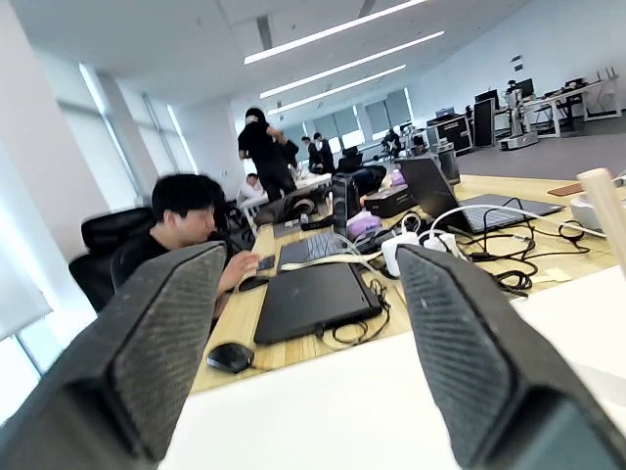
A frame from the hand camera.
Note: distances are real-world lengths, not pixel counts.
As the crow flies, the spot at pixel column 344, row 236 to the spot at pixel column 407, row 261 is 98.4 cm.
Measured point to point, the spot at pixel column 323, row 237 and the spot at pixel column 599, row 189 are 99.3 cm apart.
The camera sees the spot at pixel column 157, row 269 at a depth of 7.3 cm.
